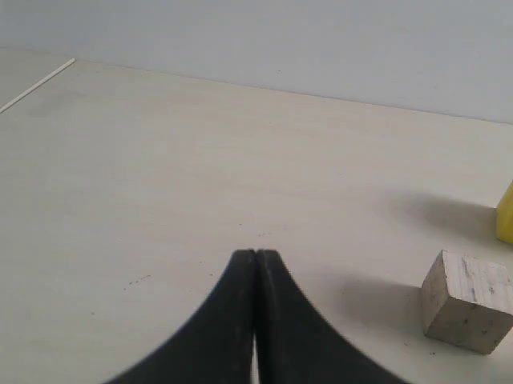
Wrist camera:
Mirror this picture across its vertical midline: is the yellow cube at (505, 208) now right or left of centre?
Left

Which way should I slide the crop box to centre the large block at (467, 291), left or right?
Right

